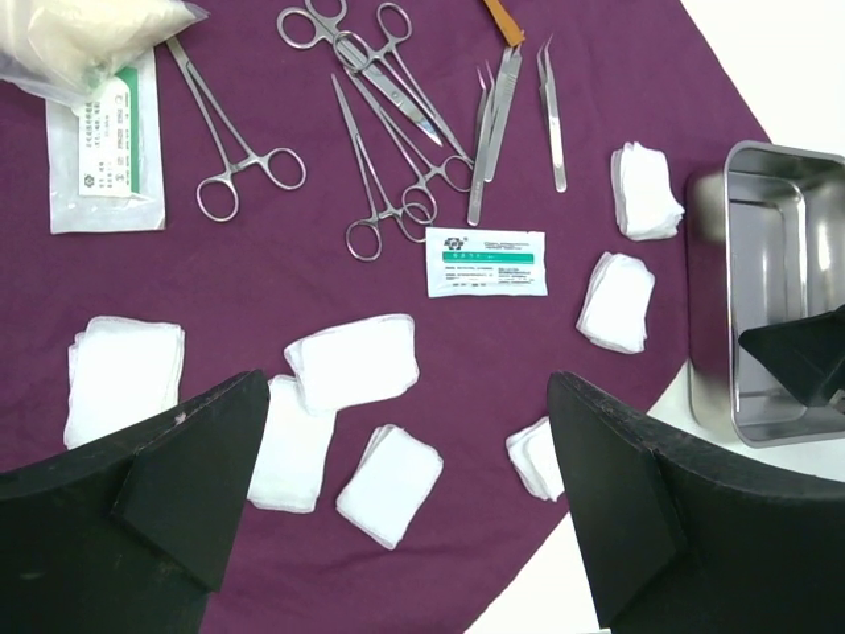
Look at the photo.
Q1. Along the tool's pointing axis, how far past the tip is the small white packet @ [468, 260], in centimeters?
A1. Approximately 18.6 centimeters.

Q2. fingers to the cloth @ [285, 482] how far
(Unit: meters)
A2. The gap is 0.201 meters.

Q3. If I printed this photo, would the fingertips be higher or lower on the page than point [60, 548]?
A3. In the photo, the fingertips appear higher than point [60, 548].

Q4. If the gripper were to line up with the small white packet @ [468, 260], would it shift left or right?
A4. I'm going with right.

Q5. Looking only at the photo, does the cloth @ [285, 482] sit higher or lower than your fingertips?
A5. The cloth @ [285, 482] is lower in the photo.

